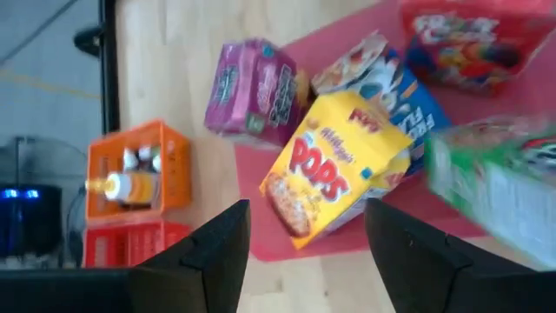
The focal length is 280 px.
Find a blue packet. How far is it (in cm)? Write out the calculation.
Location: (369, 72)
Opposite edges: (343, 55), (423, 154)
Size in pixels = sqrt((423 - 343)^2 + (154 - 55)^2) = 127 px
Real size: about 10.9 cm
Distance = focal length * real size / size in pixels = 280 * 10.9 / 127 = 24.0 cm
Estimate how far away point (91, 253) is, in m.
0.372
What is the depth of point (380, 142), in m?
0.186
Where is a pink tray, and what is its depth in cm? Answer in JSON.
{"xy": [317, 49], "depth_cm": 30.4}
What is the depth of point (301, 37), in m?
0.311
